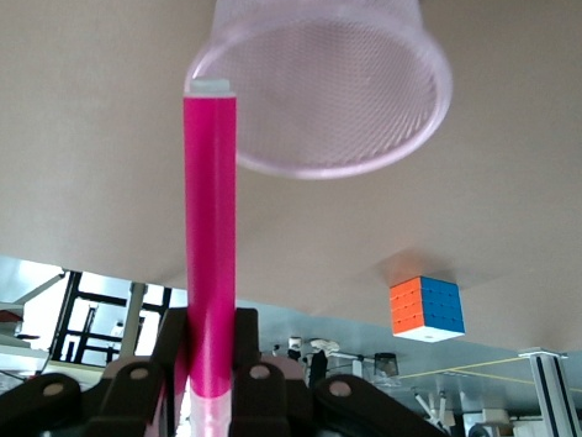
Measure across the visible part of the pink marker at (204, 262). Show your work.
True size ~ 1.4 cm
Opposite edges: (186, 262), (234, 262)
Size in the image = 234 - 186 = 48 px
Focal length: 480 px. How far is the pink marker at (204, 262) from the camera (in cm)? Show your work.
Depth = focal length * true size / size in the image = 480 * 1.4 / 48 = 14.0 cm
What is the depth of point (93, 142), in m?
0.37
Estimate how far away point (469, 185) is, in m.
0.39
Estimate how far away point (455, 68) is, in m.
0.28
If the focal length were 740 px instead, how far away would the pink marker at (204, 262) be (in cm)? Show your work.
Depth = focal length * true size / size in the image = 740 * 1.4 / 48 = 21.6 cm
